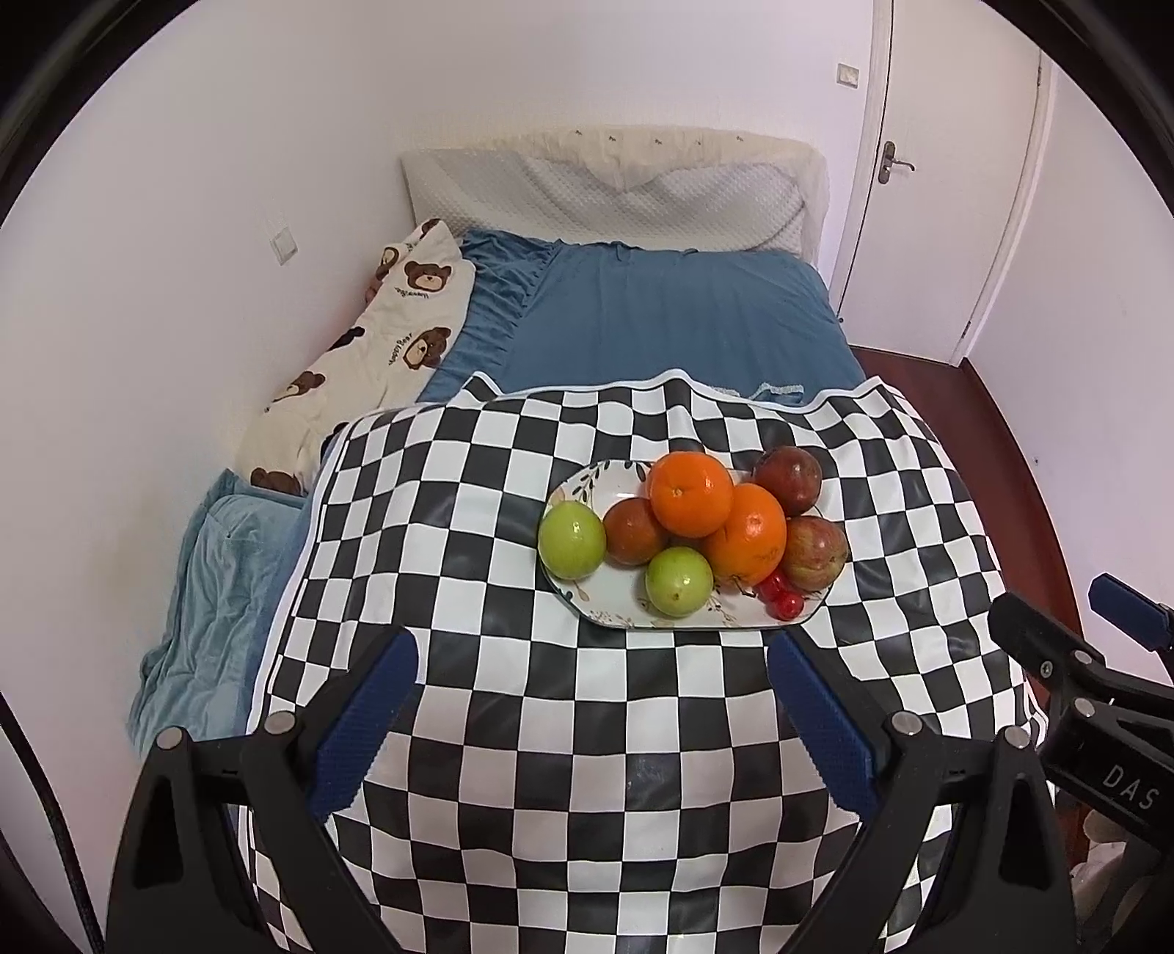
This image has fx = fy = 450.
Q1. how far and which way, in camera directions (left/right, up/down, forward/back), is the bear-print pillow at (385, 359) from the black-and-white chequered cloth at (577, 787)? I need it in inches. A rough figure will do. Positive means left and down and forward.
A1. [21, -22, 31]

Q2. Does the green apple at (572, 541) have a width above 1 inch?
A2. yes

Q3. To put the plate at (613, 597) where the bear-print pillow at (385, 359) is, should it go right or left in the photo?
A3. left

Q4. Could you check if the green apple at (572, 541) is to the left or right of the bear-print pillow at (385, 359) in this image?
A4. right

Q5. In the image, is the bear-print pillow at (385, 359) up or down from the plate at (613, 597)?
A5. up

Q6. Down or up: in the picture, where is the green apple at (572, 541) compared with the bear-print pillow at (385, 359)?
A6. down

